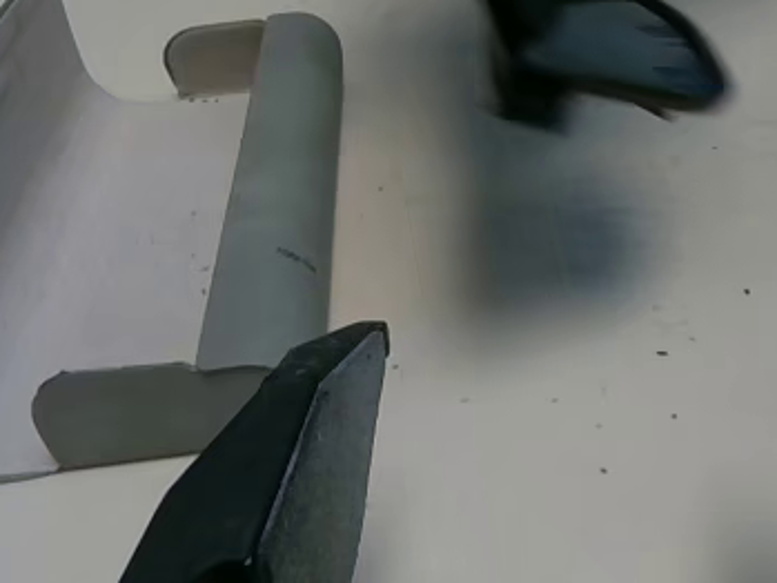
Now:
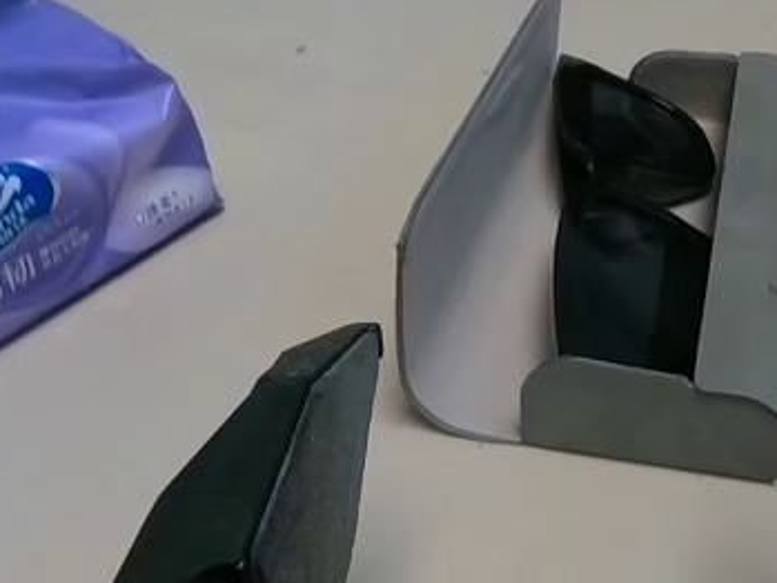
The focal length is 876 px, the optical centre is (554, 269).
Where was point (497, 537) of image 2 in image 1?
[28, 577]
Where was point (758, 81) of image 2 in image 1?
[283, 44]
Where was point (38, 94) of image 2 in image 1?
out of view
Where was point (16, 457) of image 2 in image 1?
out of view
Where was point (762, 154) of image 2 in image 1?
[290, 115]
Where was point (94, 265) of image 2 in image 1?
out of view
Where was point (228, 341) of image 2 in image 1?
out of view
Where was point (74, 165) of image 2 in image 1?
out of view
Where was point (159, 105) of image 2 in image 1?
out of view
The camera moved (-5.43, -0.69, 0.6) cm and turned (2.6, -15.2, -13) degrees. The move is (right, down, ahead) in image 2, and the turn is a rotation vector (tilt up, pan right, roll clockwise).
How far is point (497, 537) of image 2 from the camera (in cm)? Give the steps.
Same point in image 1: (28, 577)
Lens distortion: too large to triangulate
Depth by eye ≈ 17.7 cm
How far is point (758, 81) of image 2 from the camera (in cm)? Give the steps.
Same point in image 1: (283, 44)
Lens distortion: small
Without the rotation = (283, 44) rotated by (-2.6, 15.2, 13) degrees = (573, 66)
Shift in x = 573 − 758 = -185 px
Pixels from centre = 573 − 554 = 19 px
Depth = (focal length × move right − pixels from centre × move ahead) ÷ shift = (876 × (-5.43) − 19 × 0.6) ÷ (-185) = (-4756.68 − 11.4) ÷ (-185) = -4768.08 ÷ (-185) = 25.8 cm
